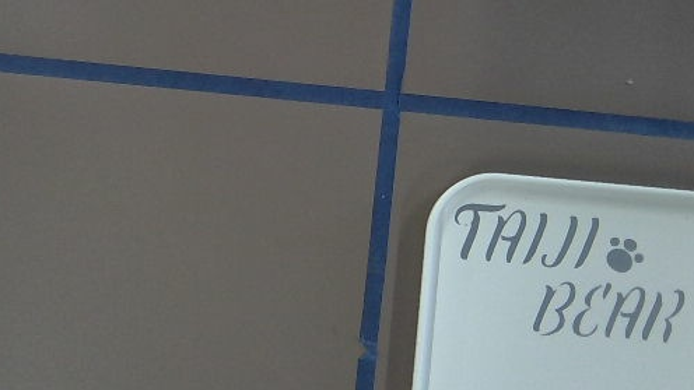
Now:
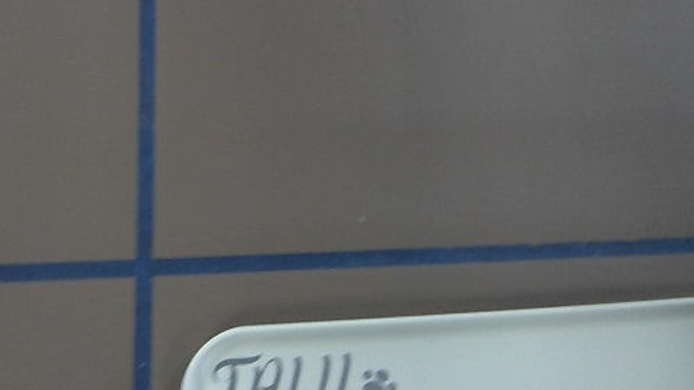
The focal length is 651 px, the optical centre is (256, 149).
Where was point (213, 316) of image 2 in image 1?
[459, 160]
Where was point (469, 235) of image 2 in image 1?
out of view
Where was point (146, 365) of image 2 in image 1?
[386, 199]
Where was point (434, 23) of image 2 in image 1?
out of view
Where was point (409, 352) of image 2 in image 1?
[662, 224]
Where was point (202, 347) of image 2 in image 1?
[449, 188]
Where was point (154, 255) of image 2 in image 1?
[403, 89]
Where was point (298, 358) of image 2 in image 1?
[544, 214]
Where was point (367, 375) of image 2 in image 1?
[614, 242]
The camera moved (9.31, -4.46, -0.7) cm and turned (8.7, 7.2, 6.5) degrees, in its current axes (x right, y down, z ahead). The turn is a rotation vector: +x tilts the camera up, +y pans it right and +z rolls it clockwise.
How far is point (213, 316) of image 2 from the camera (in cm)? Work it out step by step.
Same point in image 1: (459, 160)
Lens distortion: small
Corrected for the turn = (459, 160) rotated by (-8.7, -7.2, -6.5) degrees = (379, 240)
Parallax in x = 379 − 213 = 166 px
Pixels from centre = 379 − 256 = 123 px
Depth = (focal length × move right − pixels from centre × move ahead) ÷ parallax = (651 × 9.31 − 123 × (-0.7)) ÷ 166 = (6060.81 − (-86.1)) ÷ 166 = 6146.91 ÷ 166 = 37.0 cm
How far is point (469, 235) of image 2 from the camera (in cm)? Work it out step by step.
Same point in image 1: out of view, so can't triangulate
Depth by eye ≈ 39.5 cm
